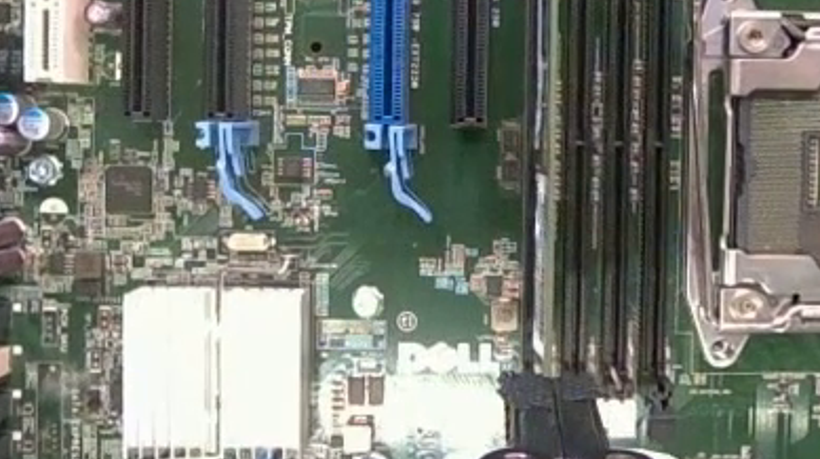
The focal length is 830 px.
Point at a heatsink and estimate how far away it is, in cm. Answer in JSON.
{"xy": [216, 358], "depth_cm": 20.5}
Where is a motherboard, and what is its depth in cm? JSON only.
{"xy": [641, 11], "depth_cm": 21.6}
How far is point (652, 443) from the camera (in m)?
0.218
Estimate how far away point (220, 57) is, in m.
0.205
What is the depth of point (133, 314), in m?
0.203
